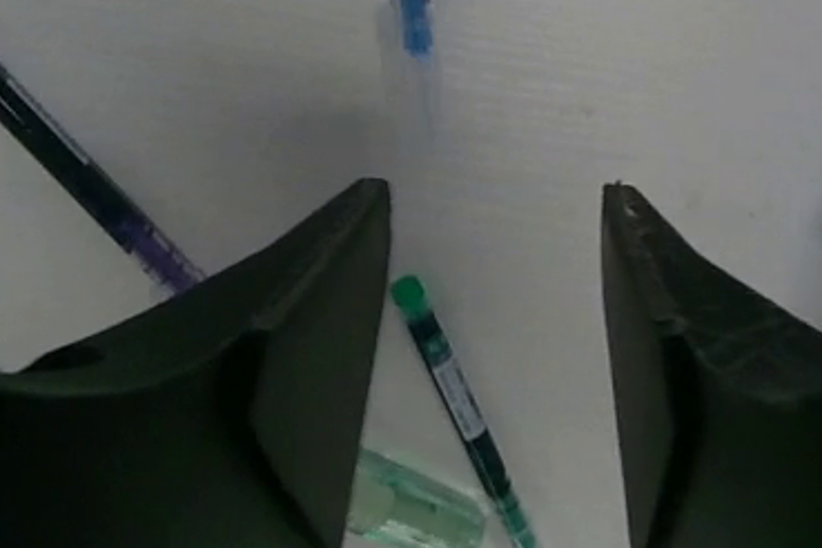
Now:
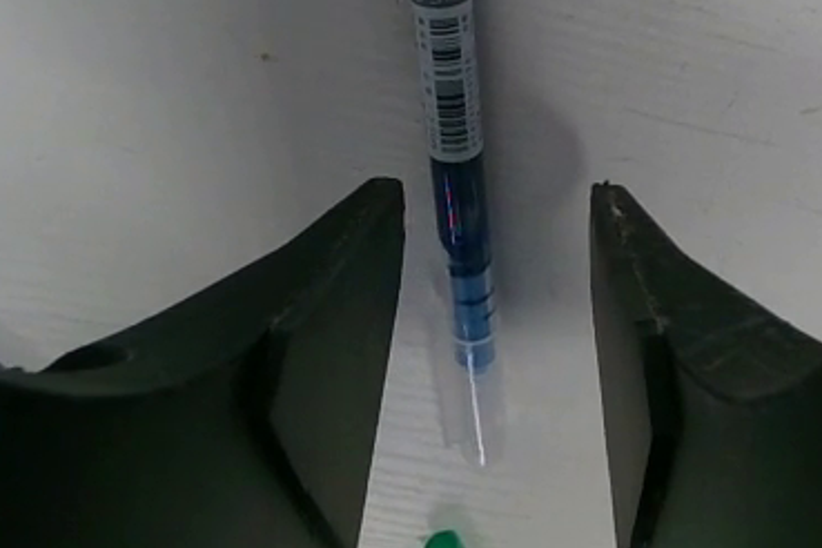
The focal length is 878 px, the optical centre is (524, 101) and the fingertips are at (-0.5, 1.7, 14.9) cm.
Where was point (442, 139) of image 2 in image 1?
out of view
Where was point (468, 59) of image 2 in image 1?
out of view
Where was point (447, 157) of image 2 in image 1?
out of view
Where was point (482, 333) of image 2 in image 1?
[422, 12]
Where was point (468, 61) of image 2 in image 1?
out of view
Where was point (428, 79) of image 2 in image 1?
out of view
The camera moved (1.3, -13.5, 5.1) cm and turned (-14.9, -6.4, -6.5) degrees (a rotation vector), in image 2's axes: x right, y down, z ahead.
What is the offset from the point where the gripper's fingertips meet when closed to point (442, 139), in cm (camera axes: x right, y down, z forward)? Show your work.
In image 1: out of view, so can't triangulate
Depth ≈ 15.4 cm
Right of the camera = (x - centre x) × depth / focal length = (442 - 524) × 15.4 / 878 = -1.4 cm
Down from the camera = (y - centre y) × depth / focal length = (139 - 101) × 15.4 / 878 = 0.7 cm
From the fingertips = (right, down, depth) - fingertips = (-1.4, 0.7, 15.4) - (-0.5, 1.7, 14.9) = (-0.9, -1.0, 0.5) cm
Between the fingers? maybe
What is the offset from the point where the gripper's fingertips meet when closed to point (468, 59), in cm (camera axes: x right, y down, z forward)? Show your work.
In image 1: out of view, so can't triangulate
Depth ≈ 14.7 cm
Right of the camera = (x - centre x) × depth / focal length = (468 - 524) × 14.7 / 878 = -0.9 cm
Down from the camera = (y - centre y) × depth / focal length = (59 - 101) × 14.7 / 878 = -0.7 cm
From the fingertips = (right, down, depth) - fingertips = (-0.9, -0.7, 14.7) - (-0.5, 1.7, 14.9) = (-0.4, -2.4, -0.2) cm
Between the fingers? no
